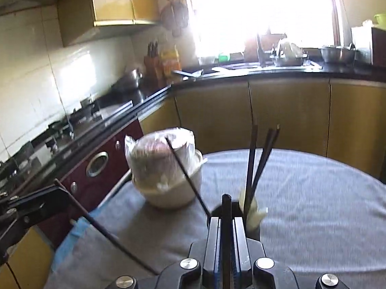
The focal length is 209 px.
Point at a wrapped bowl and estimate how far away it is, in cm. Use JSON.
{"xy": [166, 174], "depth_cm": 42.7}
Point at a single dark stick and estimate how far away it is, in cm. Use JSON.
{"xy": [227, 208], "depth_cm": 13.0}
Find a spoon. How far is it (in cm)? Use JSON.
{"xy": [256, 213], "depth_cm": 29.2}
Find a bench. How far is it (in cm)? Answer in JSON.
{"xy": [338, 217], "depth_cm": 38.0}
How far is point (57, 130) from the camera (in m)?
0.69
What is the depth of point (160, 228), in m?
0.44
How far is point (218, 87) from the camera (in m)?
1.04
